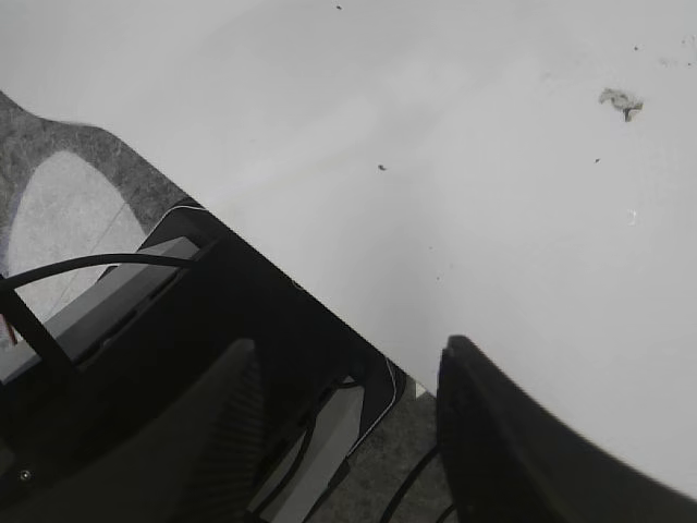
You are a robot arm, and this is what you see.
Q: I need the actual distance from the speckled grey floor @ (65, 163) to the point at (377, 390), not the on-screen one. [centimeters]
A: 77.9 cm
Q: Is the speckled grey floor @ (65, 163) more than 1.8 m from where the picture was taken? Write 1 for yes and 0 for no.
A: 0
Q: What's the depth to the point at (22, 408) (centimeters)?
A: 46.1 cm
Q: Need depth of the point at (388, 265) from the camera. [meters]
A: 0.327 m
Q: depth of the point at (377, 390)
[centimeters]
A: 93.2 cm
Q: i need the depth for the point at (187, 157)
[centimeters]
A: 33.4 cm
